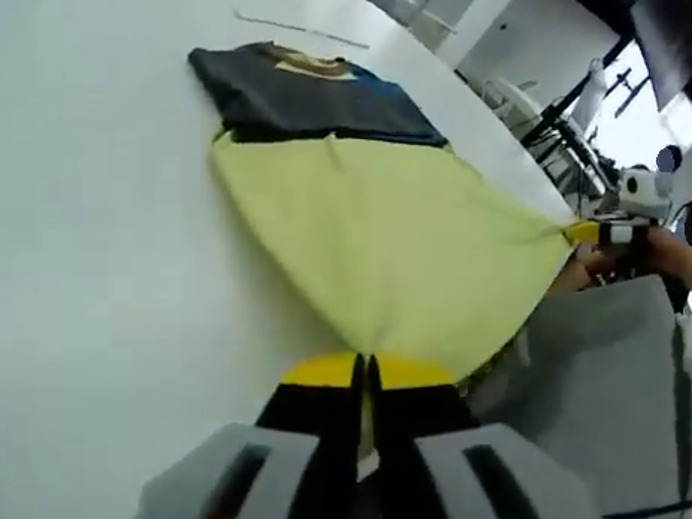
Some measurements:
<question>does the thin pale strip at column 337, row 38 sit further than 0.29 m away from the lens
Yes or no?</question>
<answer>Yes.</answer>
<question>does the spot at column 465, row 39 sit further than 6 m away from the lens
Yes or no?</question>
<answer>No.</answer>
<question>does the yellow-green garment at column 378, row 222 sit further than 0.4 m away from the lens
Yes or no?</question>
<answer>No.</answer>
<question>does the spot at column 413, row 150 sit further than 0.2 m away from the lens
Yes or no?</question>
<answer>Yes.</answer>
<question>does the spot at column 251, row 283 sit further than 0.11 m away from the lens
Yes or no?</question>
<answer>Yes.</answer>
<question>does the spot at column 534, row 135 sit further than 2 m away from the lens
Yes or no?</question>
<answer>No.</answer>
